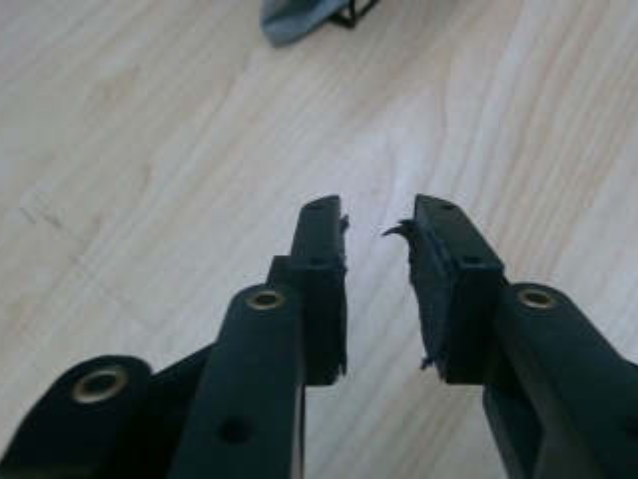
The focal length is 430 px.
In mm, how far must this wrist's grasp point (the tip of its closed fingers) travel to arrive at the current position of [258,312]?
48

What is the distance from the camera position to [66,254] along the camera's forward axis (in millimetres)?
206

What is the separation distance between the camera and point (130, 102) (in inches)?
9.64

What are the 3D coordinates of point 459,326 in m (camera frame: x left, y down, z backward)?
(-0.026, 0.016, -0.080)

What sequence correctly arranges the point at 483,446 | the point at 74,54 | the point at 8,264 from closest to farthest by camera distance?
the point at 483,446
the point at 8,264
the point at 74,54

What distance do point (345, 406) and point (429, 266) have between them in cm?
7.5

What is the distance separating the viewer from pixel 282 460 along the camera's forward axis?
0.154 feet

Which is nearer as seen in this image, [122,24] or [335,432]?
[335,432]

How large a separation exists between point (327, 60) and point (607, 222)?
150mm

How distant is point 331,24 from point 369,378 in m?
0.19

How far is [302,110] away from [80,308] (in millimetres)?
132

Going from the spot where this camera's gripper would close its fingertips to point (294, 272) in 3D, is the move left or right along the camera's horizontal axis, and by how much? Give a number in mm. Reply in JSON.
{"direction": "left", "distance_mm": 22}

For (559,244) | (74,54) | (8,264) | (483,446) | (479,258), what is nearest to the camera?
(479,258)

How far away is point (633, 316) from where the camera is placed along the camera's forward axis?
13.4 centimetres

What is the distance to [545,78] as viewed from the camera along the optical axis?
0.603ft

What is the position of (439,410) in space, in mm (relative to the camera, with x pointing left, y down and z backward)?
(-39, 55, -137)

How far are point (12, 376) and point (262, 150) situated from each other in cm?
13.9

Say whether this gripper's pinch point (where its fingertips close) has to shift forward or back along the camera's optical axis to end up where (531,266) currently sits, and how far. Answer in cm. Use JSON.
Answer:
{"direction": "forward", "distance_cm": 4.0}

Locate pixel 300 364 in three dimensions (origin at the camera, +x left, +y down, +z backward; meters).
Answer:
(0.003, 0.019, -0.065)

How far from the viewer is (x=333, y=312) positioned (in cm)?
8.2

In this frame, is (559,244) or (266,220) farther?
(266,220)

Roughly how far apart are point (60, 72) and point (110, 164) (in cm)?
9.7

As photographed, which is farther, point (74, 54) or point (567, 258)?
point (74, 54)

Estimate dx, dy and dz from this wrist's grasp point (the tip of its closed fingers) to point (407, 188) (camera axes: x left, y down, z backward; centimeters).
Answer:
(-2.0, -2.3, -6.6)

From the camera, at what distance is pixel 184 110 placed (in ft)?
0.76

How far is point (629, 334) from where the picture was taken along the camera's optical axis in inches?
5.21

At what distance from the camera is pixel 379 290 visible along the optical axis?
0.526ft
